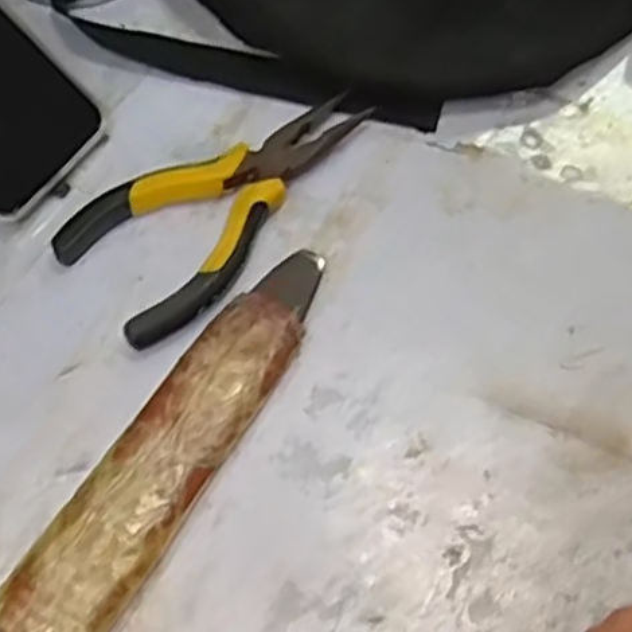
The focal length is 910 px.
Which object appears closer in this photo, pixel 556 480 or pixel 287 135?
pixel 556 480

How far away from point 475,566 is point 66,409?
0.172 metres

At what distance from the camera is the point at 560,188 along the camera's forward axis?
427 millimetres

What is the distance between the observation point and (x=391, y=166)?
0.430 m

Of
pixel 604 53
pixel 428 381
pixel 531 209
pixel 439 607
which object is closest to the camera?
pixel 439 607

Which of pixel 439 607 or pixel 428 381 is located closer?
pixel 439 607

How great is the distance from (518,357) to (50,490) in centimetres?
19.8

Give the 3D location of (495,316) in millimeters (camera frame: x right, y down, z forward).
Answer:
(77, 0, 394)

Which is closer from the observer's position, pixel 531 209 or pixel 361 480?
pixel 361 480

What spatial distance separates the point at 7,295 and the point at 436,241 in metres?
0.190

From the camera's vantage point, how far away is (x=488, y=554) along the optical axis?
34.7 cm

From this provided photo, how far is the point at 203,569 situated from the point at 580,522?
0.476ft

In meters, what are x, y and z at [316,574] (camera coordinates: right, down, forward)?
(0.000, 0.097, 0.341)

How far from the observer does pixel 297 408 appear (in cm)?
37.1

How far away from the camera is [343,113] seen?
441 mm

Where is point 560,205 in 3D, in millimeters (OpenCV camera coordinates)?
(112, -51, 423)

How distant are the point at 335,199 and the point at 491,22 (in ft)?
0.407

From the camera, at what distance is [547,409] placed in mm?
375

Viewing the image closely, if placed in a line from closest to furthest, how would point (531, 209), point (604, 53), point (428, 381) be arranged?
point (428, 381) → point (531, 209) → point (604, 53)

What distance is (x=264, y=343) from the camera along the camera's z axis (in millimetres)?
366

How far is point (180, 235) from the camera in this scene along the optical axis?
406mm

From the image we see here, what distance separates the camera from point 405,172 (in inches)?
16.82

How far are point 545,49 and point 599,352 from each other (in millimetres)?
165
